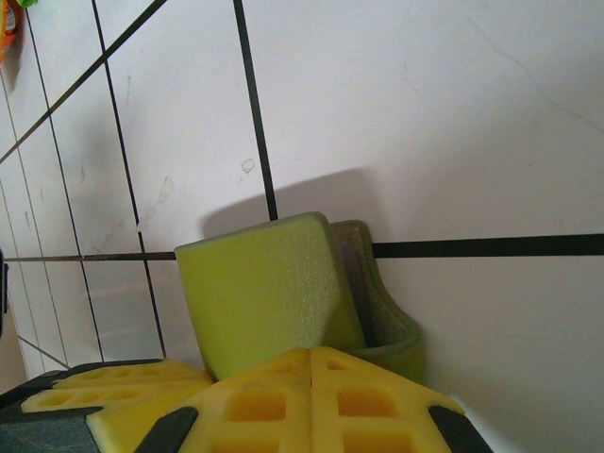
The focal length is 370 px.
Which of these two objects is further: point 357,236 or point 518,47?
point 357,236

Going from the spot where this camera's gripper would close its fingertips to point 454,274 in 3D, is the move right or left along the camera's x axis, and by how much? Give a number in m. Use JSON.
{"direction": "right", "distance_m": 0.033}

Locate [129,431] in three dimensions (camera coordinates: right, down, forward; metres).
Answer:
(-0.051, 0.059, 0.109)

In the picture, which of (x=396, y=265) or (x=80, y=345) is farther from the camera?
(x=80, y=345)

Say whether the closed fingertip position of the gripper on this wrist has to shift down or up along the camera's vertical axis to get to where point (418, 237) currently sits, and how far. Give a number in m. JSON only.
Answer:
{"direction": "up", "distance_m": 0.033}

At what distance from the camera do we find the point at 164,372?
0.476 ft

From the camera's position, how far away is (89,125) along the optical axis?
20.7 centimetres

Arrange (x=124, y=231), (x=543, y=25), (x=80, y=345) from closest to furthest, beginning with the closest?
1. (x=543, y=25)
2. (x=124, y=231)
3. (x=80, y=345)

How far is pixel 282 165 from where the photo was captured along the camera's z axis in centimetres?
11.4

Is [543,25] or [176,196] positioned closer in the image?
[543,25]

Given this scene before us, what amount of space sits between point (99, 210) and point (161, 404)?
0.142 m

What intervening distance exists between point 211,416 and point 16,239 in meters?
0.426

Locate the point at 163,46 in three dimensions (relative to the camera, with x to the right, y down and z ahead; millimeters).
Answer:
(-54, -72, 145)

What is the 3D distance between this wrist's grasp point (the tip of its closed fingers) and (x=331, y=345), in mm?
8

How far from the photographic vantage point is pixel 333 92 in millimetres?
97

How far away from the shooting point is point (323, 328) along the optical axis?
0.096 m

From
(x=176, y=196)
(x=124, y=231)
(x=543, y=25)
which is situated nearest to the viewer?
(x=543, y=25)

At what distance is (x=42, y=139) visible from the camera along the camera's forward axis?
0.266 meters

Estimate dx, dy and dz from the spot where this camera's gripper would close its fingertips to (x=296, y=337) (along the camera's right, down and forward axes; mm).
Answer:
(-3, -5, 9)

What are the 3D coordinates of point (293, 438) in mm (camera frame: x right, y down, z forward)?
(-1, 31, 55)

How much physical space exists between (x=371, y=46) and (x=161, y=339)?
6.68 inches

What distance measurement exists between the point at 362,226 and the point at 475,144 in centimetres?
3.3

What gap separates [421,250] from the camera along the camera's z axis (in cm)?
8.9

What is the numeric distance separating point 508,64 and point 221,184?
0.315 ft

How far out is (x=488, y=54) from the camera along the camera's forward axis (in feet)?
0.237

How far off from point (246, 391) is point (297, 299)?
0.106 ft

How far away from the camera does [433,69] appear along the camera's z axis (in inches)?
3.14
